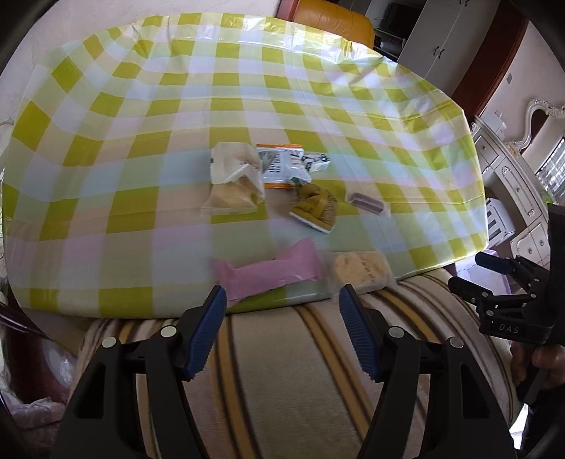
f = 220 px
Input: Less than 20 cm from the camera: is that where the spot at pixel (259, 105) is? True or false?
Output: False.
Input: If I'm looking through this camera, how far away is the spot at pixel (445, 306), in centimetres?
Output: About 16.5 cm.
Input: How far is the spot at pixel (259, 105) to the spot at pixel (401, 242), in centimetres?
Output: About 32.0 cm.
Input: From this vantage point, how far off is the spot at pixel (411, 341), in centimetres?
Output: About 6.5 cm.
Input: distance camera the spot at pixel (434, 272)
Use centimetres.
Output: About 24.3 cm.
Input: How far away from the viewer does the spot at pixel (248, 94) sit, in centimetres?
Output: About 35.2 cm.
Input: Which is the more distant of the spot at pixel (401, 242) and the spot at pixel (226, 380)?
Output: The spot at pixel (401, 242).
